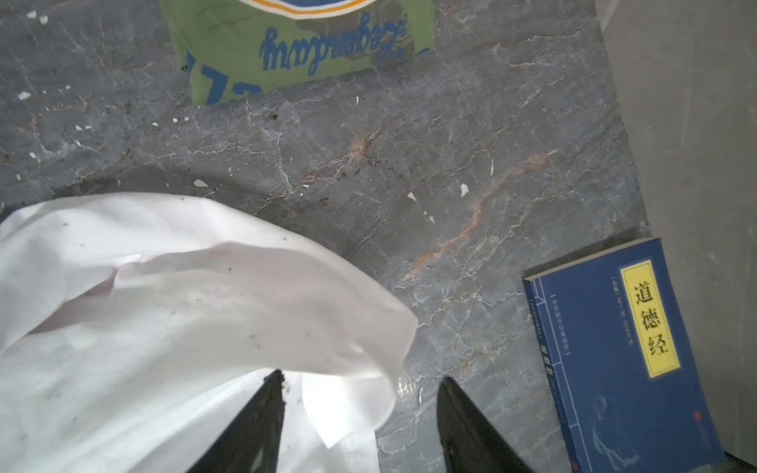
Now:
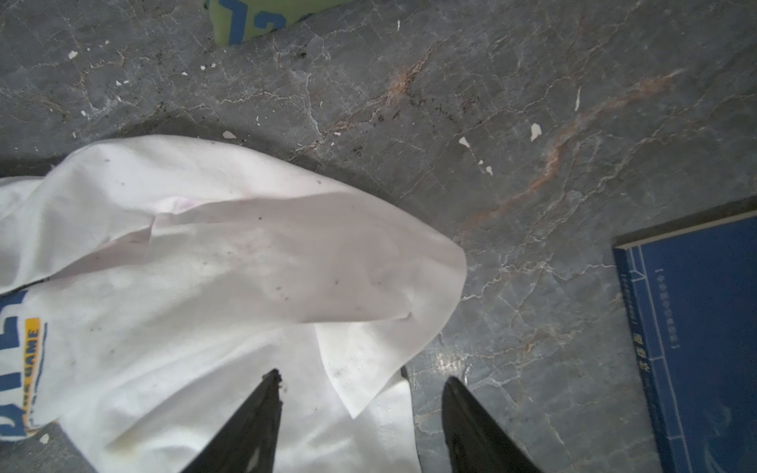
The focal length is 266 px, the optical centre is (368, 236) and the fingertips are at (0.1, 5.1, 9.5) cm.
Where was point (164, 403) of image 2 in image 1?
[135, 466]
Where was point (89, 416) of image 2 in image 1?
out of view
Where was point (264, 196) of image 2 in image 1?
[234, 242]
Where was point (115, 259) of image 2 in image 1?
[71, 316]
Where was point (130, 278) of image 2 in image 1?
[92, 337]
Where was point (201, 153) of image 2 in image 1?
[170, 210]
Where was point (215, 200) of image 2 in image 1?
[184, 251]
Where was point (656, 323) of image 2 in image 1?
[554, 336]
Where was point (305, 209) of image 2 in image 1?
[273, 262]
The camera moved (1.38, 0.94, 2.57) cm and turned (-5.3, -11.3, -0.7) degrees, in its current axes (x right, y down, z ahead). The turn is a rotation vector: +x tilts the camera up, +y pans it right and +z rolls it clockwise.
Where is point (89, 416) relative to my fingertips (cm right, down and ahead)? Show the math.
Match in image 1: out of view, so can't triangulate
Depth ≈ 16.6 cm
Right of the camera ≈ -17.4 cm
Down from the camera ≈ 10.5 cm
From the fingertips = (right, down, depth) − fingertips = (-17.4, 10.5, 16.6) − (0.1, 5.1, 9.5) = (-17.5, 5.4, 7.1) cm
Between the fingers? no
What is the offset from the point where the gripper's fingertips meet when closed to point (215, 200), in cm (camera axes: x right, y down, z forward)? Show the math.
Match in image 1: (184, 251)
Lens distortion: small
Without the rotation = (184, 251) rotated by (5.3, 11.3, 0.7) degrees = (253, 224)
Disparity in x = 253 − 215 = 38 px
Pixels from centre = 253 − 368 = -115 px
Depth = (focal length × move right − pixels from centre × move ahead) / disparity = (266 × 1.38 − (-115) × 2.57) / 38 = (367.08 − (-295.55)) / 38 = 662.63 / 38 = 17.4 cm
Right of the camera ≈ -10.0 cm
Down from the camera ≈ -2.2 cm
From the fingertips = (right, down, depth) − fingertips = (-10.0, -2.2, 17.4) − (0.1, 5.1, 9.5) = (-10.1, -7.3, 7.9) cm
Between the fingers? no
